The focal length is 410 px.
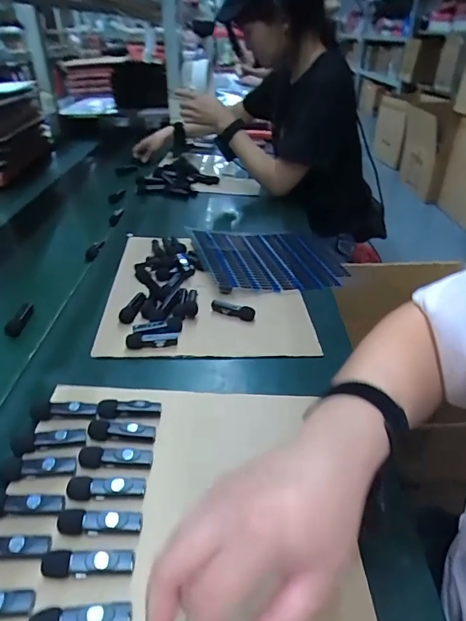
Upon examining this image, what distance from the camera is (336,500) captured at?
0.26 meters

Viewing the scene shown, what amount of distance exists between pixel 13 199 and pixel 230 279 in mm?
807

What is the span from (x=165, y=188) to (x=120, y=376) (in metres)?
0.65

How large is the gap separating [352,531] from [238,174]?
102.6 cm

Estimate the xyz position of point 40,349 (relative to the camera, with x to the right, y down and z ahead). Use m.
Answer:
(-0.241, 0.049, 0.517)

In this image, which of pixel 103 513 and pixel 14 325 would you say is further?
pixel 14 325

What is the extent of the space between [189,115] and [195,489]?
0.89 metres

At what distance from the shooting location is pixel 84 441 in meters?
0.39

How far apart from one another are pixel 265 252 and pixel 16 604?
59.8 cm

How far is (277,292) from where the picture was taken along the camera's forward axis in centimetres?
64.6

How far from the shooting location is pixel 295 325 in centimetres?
57.4

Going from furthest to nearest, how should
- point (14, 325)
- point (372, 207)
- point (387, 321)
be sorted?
point (372, 207)
point (14, 325)
point (387, 321)

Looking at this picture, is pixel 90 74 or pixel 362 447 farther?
pixel 90 74

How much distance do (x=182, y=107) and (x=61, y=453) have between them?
0.83 m

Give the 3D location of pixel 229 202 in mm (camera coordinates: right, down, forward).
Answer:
(-10, -270, 1028)

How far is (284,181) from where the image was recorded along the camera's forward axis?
0.94 meters

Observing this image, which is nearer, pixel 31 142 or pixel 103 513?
pixel 103 513

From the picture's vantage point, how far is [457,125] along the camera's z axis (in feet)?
7.58

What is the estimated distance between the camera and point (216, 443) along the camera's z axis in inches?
15.98

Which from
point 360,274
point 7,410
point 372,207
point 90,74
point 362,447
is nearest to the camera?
point 362,447

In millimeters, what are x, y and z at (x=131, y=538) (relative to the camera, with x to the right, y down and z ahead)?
(-81, 182, 328)

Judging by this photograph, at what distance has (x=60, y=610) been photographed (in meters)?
0.28

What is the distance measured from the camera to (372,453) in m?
0.28
